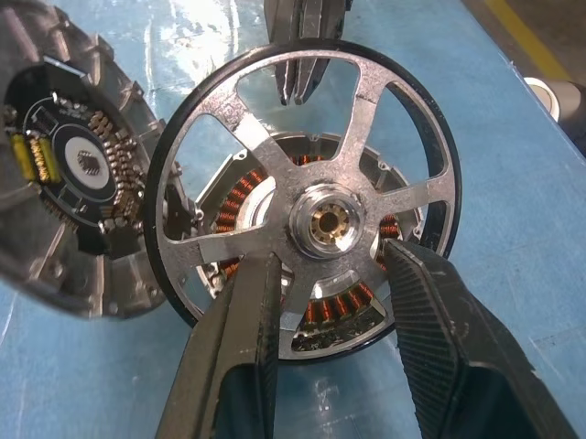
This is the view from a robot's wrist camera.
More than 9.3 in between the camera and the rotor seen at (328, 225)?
No
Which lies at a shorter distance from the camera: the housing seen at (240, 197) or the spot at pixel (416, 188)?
The spot at pixel (416, 188)
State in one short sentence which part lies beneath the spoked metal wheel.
A part with copper windings is under the spoked metal wheel.
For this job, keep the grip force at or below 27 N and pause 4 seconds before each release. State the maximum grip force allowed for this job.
27 N
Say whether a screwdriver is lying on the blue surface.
No, none is visible.
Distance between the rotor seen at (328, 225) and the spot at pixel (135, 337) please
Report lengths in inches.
4.2 in
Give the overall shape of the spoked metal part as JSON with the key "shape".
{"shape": "circular"}
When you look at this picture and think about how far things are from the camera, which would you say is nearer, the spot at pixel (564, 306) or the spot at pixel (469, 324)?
The spot at pixel (469, 324)
